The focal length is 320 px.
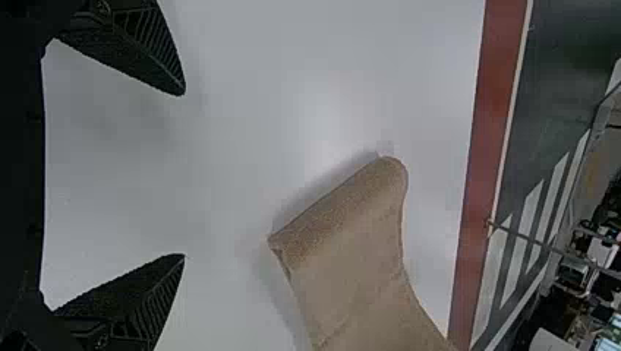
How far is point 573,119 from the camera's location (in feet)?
14.02

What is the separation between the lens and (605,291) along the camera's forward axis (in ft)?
22.81

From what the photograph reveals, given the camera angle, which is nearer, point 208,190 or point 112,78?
point 112,78

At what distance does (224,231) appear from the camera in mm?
266

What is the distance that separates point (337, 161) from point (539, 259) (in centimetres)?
702.6

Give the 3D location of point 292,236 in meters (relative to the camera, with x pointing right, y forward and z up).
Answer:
(-0.017, 0.297, -0.058)

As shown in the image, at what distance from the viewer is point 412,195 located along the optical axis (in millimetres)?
453

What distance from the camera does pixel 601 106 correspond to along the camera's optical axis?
5.07 metres

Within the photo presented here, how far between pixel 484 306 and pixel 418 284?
4545mm

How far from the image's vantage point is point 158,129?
20.8cm

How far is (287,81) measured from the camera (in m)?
0.26

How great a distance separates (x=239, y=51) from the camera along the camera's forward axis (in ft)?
0.75

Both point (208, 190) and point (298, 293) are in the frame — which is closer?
point (208, 190)

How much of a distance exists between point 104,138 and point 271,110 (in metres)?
0.12

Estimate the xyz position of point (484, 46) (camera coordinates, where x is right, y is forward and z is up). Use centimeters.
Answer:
(122.7, 222.6, 90.9)

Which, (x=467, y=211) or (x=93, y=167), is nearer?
(x=93, y=167)

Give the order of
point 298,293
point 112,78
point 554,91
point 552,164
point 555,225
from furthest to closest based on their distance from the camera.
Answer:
point 555,225 > point 552,164 > point 554,91 > point 298,293 > point 112,78

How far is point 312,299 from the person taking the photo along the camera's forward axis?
334mm

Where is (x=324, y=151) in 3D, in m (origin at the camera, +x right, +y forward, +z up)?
(0.013, 0.312, 0.022)

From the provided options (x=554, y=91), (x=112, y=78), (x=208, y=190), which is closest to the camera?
(x=112, y=78)

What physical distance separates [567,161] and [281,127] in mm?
6017

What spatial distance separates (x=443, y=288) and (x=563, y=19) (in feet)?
11.63

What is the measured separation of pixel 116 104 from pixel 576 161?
6.71 m
